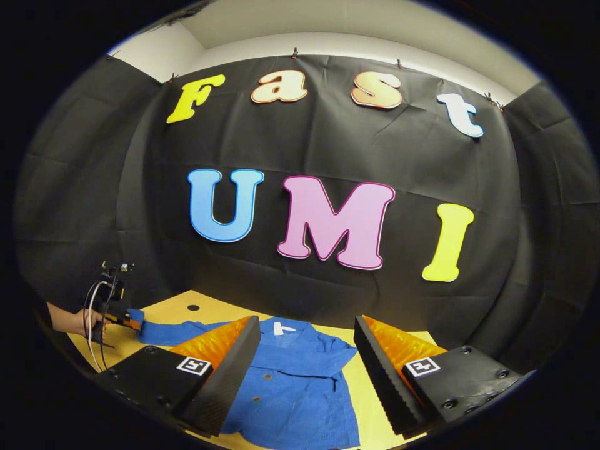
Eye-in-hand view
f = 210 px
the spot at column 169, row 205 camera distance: 73.0 cm
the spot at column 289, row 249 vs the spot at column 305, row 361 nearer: the spot at column 305, row 361
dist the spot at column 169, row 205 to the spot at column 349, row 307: 86.4 cm
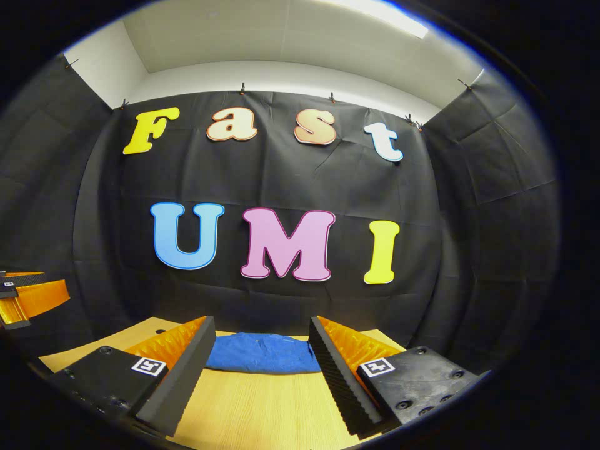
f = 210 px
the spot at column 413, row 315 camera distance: 83.0 cm
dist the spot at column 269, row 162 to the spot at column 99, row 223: 84.9 cm
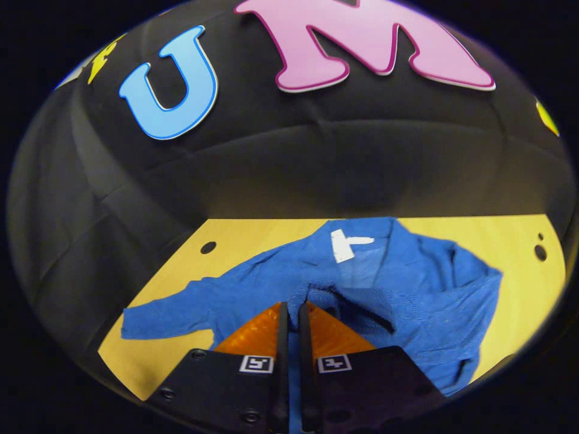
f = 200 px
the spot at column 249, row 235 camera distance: 47.7 cm
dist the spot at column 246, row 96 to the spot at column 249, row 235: 35.8 cm
